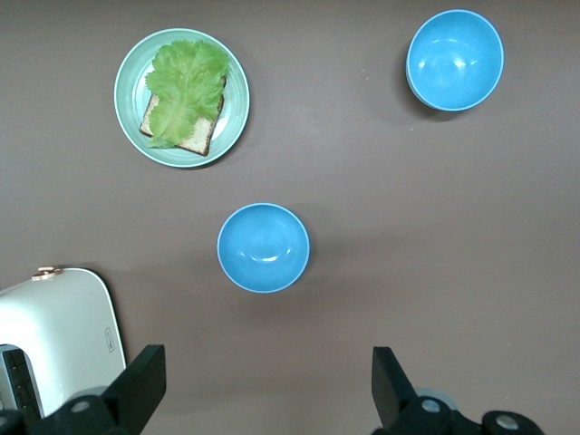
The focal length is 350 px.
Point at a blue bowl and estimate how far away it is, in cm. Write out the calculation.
Position in the image: (456, 50)
Opposite edges: (407, 60), (503, 60)
Span in the image = 503 − 407 = 96 px
Physical span ≈ 13.0 cm
Distance = focal length × physical span ÷ span in the image = 350 × 13.0 ÷ 96 = 47.4 cm
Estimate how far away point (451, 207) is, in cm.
55.8
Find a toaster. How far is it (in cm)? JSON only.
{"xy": [61, 348], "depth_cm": 43.8}
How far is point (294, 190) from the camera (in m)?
0.556
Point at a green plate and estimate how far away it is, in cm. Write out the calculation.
Position in the image: (131, 92)
Opposite edges: (132, 48), (230, 147)
Span in the image = √((230 − 132)² + (147 − 48)²) = 139 px
Physical span ≈ 20.2 cm
Distance = focal length × physical span ÷ span in the image = 350 × 20.2 ÷ 139 = 50.9 cm
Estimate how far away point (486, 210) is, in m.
0.559
